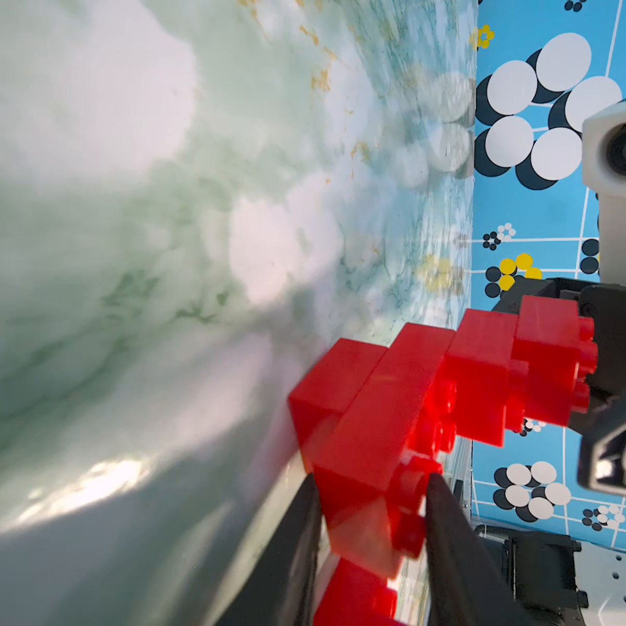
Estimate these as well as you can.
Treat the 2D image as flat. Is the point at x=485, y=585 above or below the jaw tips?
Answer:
The point at x=485, y=585 appears below the jaw tips in the 2D image.
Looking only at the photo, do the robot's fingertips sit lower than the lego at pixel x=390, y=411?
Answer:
Yes.
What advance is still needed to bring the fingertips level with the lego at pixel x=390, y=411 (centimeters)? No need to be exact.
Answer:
The lego at pixel x=390, y=411: 1 cm.
